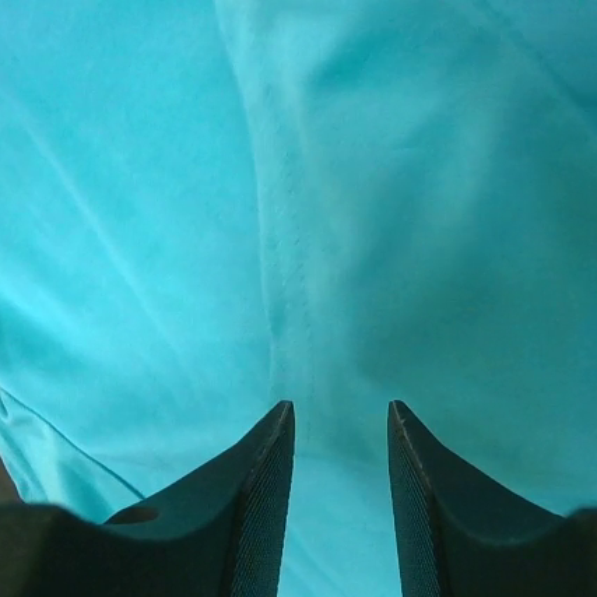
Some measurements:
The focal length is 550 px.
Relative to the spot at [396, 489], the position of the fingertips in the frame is higher.
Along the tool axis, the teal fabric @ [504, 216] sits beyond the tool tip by 3.3 cm.
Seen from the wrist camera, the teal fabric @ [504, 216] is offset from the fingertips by 4.2 cm right.
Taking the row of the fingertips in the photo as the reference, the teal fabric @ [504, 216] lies above it.
